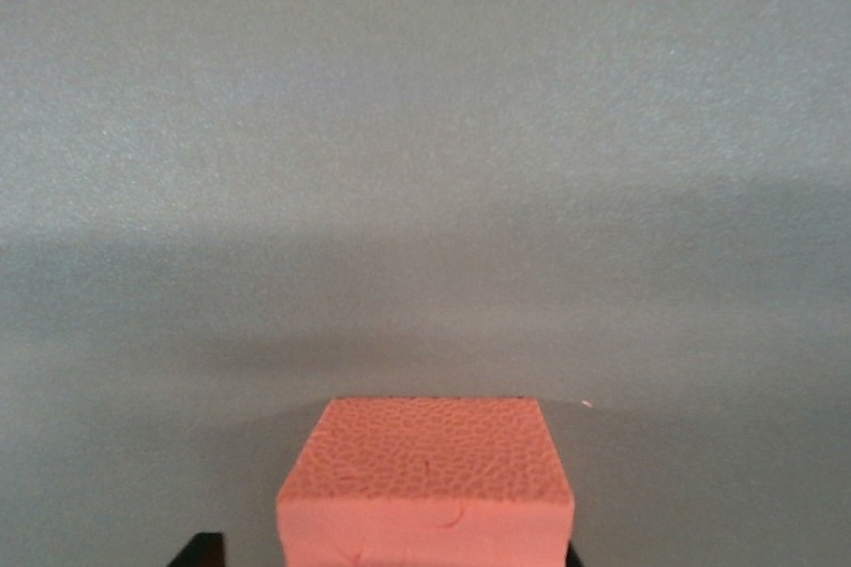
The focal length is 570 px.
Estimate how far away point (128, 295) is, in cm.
16.1
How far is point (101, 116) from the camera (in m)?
0.149
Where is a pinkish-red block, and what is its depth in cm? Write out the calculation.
Location: (425, 509)
Edges: (284, 550), (564, 550)
Apparent size = 564 - 284 = 280 px
Real size ≈ 5.3 cm
Distance from the camera = focal length · real size / apparent size = 570 · 5.3 / 280 = 10.8 cm
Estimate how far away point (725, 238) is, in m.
0.147
